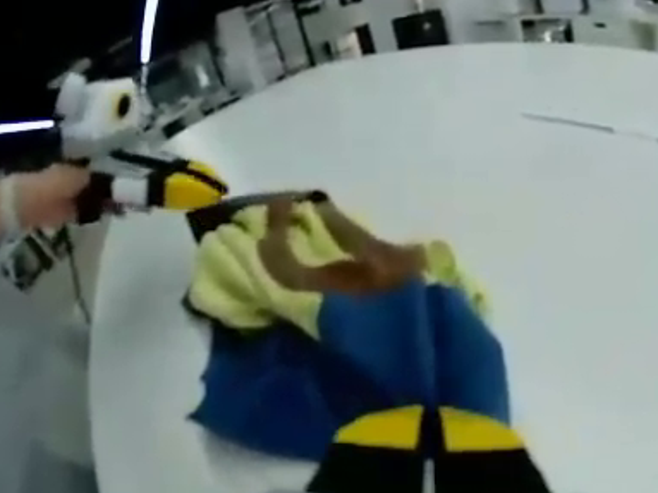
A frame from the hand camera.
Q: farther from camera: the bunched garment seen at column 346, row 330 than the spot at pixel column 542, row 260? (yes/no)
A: No
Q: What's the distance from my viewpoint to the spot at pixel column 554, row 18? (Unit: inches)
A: Approximately 61.6 inches
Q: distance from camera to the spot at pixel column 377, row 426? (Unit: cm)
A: Approximately 9.5 centimeters
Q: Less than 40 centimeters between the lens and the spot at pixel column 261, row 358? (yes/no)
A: Yes
